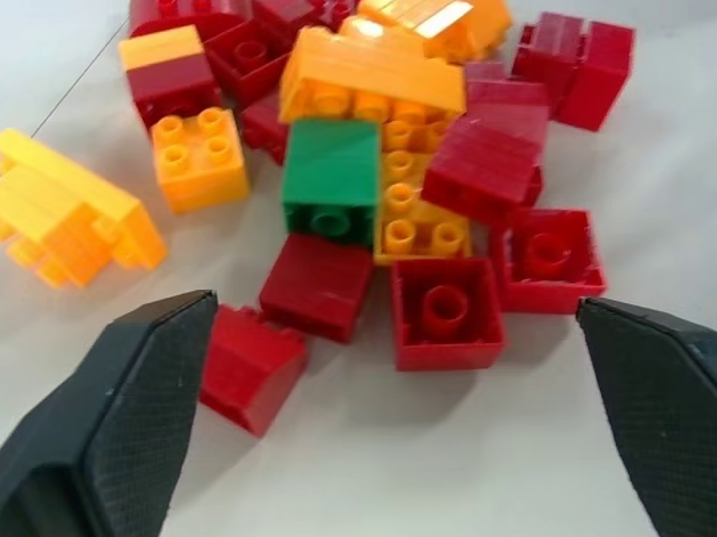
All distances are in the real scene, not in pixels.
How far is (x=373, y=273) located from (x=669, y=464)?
10.2 cm

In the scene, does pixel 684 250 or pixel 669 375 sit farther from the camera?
pixel 684 250

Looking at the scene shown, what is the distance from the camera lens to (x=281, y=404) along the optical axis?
0.510 ft

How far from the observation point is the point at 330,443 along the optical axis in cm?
15.0

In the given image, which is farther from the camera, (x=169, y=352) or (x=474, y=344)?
(x=474, y=344)

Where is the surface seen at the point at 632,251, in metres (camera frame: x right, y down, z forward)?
(0.095, -0.006, 0.181)

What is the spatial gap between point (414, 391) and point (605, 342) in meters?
0.074

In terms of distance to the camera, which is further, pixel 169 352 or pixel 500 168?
pixel 500 168

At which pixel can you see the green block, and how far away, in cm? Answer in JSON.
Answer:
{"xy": [330, 177], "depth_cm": 16.2}

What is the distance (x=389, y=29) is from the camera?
18.7 centimetres

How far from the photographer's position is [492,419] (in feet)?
0.497

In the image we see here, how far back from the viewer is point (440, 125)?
179mm

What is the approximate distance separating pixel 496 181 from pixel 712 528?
0.338ft

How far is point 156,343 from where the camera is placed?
2.85 inches

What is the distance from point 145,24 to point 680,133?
22.6cm

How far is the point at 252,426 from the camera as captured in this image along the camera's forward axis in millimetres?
142

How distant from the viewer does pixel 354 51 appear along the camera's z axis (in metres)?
0.175

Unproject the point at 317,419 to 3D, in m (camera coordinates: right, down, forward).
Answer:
(-0.012, 0.045, 0.154)
